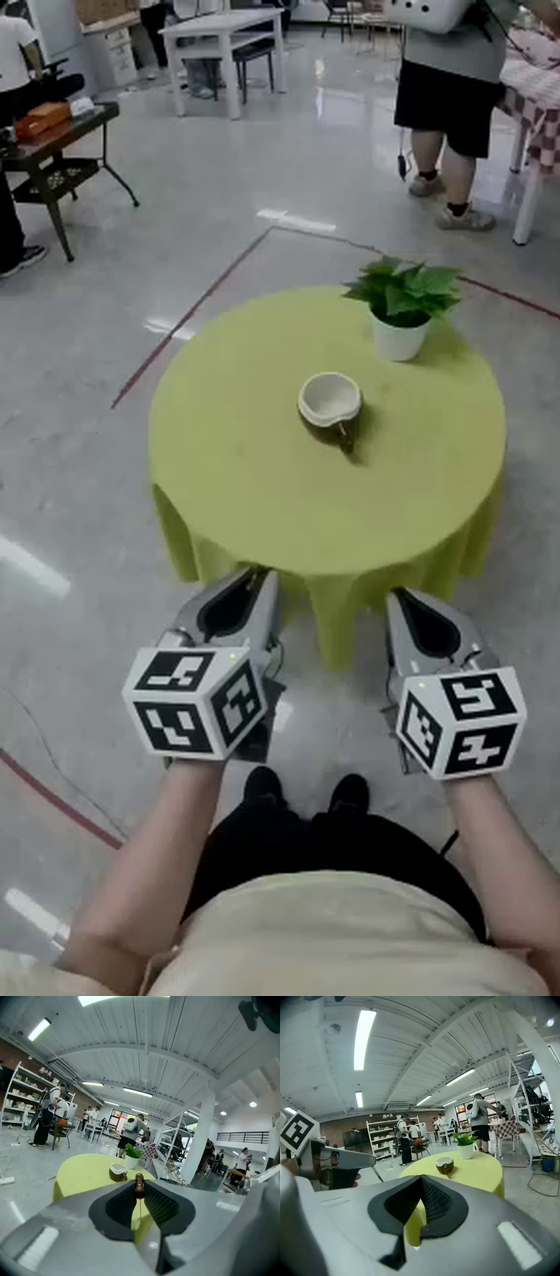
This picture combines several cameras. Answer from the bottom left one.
Q1. Which has the larger distance to the camera, pixel 83,1071 or pixel 69,1191?
A1. pixel 83,1071

Q2. Am I right that pixel 75,1108 is closer to the camera than pixel 155,1164, or not? Answer yes or no.
A2. No

Q3. hey which is further back, pixel 145,1176 or pixel 142,1144
A3. pixel 142,1144

Q4. Quick one: depth of pixel 164,1190? In cm, please. Leave out the unit.
A4. 7

Q5. Next, the distance between pixel 69,1191 and pixel 83,1071. In cm, please. Leave out the unit.
A5. 415

Q6. How far are pixel 75,1108 and pixel 155,1164 from each other? In cm, please. Leave out the unit.
A6. 463

